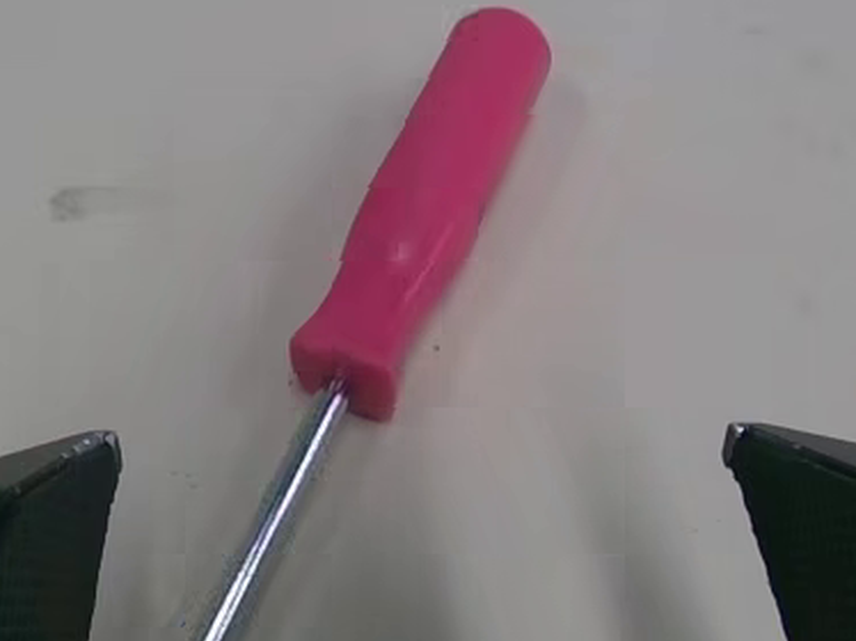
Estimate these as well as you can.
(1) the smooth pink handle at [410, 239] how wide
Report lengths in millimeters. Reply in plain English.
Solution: The width of the smooth pink handle at [410, 239] is 20 mm.
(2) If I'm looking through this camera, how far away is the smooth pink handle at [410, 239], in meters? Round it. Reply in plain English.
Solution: The camera sees the smooth pink handle at [410, 239] at a depth of 0.15 m.
